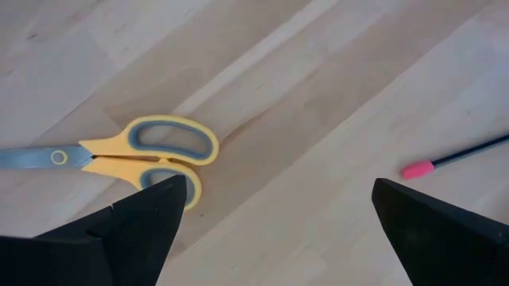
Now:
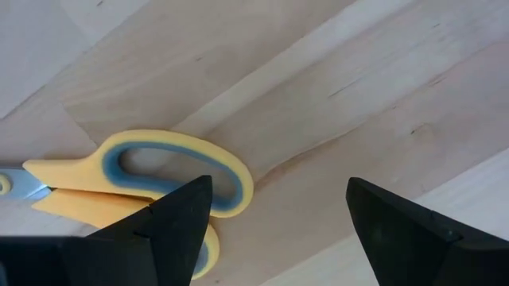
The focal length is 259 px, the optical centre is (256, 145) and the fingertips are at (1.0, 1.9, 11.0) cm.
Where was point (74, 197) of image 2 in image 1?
[110, 160]
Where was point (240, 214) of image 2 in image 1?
[212, 162]
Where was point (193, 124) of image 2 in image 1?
[182, 109]
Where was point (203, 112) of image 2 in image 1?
[188, 102]
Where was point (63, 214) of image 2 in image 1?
[102, 172]
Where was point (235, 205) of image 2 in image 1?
[208, 156]
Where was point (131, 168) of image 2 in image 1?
[147, 138]
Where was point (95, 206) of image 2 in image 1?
[124, 166]
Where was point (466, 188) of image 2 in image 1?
[342, 133]
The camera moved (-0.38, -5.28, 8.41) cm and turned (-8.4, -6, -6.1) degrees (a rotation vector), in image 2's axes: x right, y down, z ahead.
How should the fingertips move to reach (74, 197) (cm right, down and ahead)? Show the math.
In image 1: (110, 160)
Lens distortion: small
Corrected for the turn = (110, 160) rotated by (8.4, 6, 6.1) degrees = (144, 109)
Disparity in y = 109 - 197 = -88 px
Pixels from centre = 109 - 145 = -36 px
Depth = (focal length * move down - pixels from centre * move ahead) / disparity = (259 * (-5.28) - (-36) * 8.41) / (-88) = (-1367.52 - (-302.76)) / (-88) = -1064.76 / (-88) = 12.1 cm
Right of the camera = (x - centre x) * depth / focal length = (74 - 256) * 12.1 / 259 = -8.5 cm
Down from the camera = (y - centre y) * depth / focal length = (197 - 145) * 12.1 / 259 = 2.4 cm
From the fingertips = (right, down, depth) - fingertips = (-8.5, 2.4, 12.1) - (1.0, 1.9, 11.0) = (-9.5, 0.5, 1.1) cm
If I closed now, would that point be between the fingertips? no
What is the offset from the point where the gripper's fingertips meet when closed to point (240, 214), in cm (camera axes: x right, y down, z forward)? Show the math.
In image 1: (212, 162)
Lens distortion: small
Corrected for the turn = (212, 162) rotated by (8.4, 6, 6.1) degrees = (240, 121)
Disparity in y = 121 - 214 = -93 px
Pixels from centre = 121 - 145 = -24 px
Depth = (focal length * move down - pixels from centre * move ahead) / disparity = (259 * (-5.28) - (-24) * 8.41) / (-93) = (-1367.52 - (-201.84)) / (-93) = -1165.68 / (-93) = 12.5 cm
Right of the camera = (x - centre x) * depth / focal length = (240 - 256) * 12.5 / 259 = -0.8 cm
Down from the camera = (y - centre y) * depth / focal length = (214 - 145) * 12.5 / 259 = 3.3 cm
From the fingertips = (right, down, depth) - fingertips = (-0.8, 3.3, 12.5) - (1.0, 1.9, 11.0) = (-1.8, 1.4, 1.5) cm
If I closed now, would that point be between the fingertips? no
